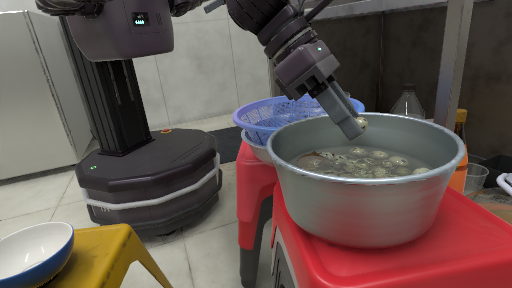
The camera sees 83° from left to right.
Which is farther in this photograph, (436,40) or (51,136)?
(51,136)

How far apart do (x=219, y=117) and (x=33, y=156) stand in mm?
1276

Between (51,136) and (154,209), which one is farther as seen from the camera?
(51,136)

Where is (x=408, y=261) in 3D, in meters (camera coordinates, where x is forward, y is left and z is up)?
(0.318, -0.167, -0.128)

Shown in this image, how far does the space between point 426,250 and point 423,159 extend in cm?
14.4

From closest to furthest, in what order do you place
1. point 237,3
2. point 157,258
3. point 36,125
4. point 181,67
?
point 237,3 → point 157,258 → point 36,125 → point 181,67

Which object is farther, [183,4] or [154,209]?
[183,4]

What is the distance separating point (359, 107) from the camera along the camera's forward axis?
604mm

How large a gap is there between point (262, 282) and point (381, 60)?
1.120m

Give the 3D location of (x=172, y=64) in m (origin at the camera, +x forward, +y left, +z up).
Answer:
(2.222, 0.637, 0.606)

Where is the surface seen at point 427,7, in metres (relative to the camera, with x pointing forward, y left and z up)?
(1.118, -0.658, 0.524)

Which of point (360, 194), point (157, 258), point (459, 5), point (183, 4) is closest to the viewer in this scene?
point (360, 194)

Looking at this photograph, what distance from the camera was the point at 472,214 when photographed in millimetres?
380

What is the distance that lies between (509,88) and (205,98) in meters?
1.911

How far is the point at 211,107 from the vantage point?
243.1 cm

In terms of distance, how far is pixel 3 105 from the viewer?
4.793ft

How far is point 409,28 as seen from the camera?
3.999 feet

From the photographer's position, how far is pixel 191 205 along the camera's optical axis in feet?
3.316

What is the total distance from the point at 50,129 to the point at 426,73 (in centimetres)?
185.4

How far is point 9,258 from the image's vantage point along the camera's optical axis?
53.6 centimetres

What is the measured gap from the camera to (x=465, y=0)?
0.483 meters

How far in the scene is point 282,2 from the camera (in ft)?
1.165

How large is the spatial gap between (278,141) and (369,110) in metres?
1.156
